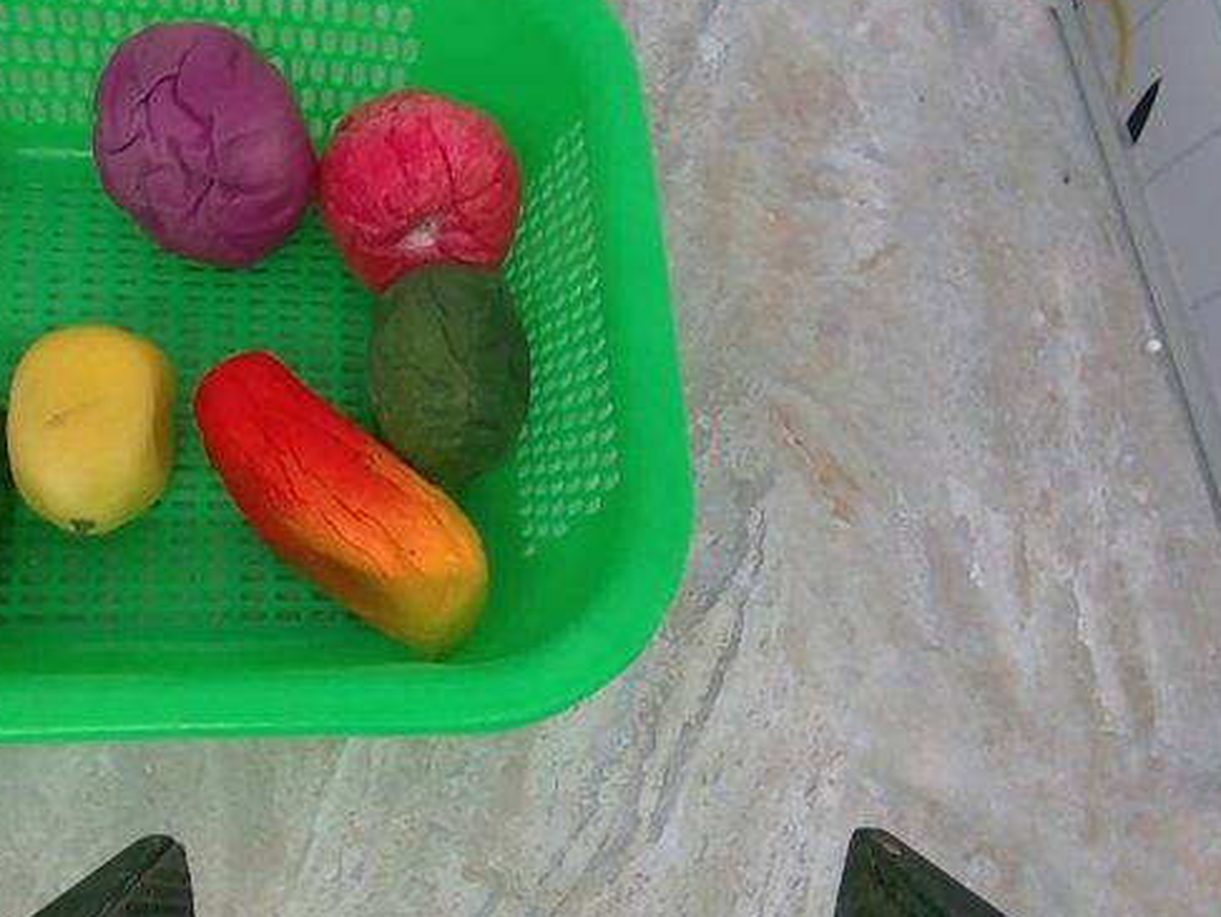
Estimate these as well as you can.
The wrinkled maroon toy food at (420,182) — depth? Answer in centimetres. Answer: 32.2 centimeters
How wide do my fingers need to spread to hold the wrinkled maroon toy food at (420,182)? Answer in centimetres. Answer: 6.9 centimeters
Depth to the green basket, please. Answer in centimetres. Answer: 32.5 centimeters
